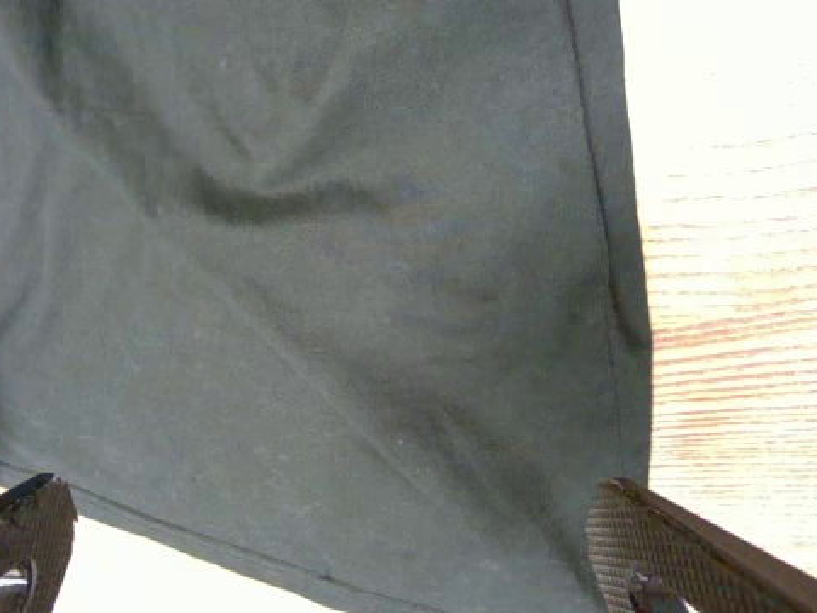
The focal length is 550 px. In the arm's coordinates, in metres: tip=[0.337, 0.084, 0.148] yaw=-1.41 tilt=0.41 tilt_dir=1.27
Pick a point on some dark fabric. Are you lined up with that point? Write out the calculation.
Dark fabric: at (261, 211)
Going straight down, the gripper lands at: (466, 301)
Offset right in the image: about -0.099 m
Offset up in the image: about 0.034 m
Image right, in the arm's axes = (cos(yaw), sin(yaw)) = (cos(-1.41), sin(-1.41)) = (0.160, -0.987)
Image up, in the arm's axes = (-sin(yaw), cos(yaw)) = (0.987, 0.160)
Move = offset right * image right + offset up * image up = -0.099 * (0.160, -0.987) + 0.034 * (0.987, 0.160) = (0.018, 0.103) m
Goal = tip + move = (0.337, 0.084) + (0.018, 0.103) = (0.355, 0.187) m
Distance to move = sqrt(0.018^2 + 0.103^2) = 0.105 m
Lined up (within 0.02 m)? 0.105 >= 0.02, so no
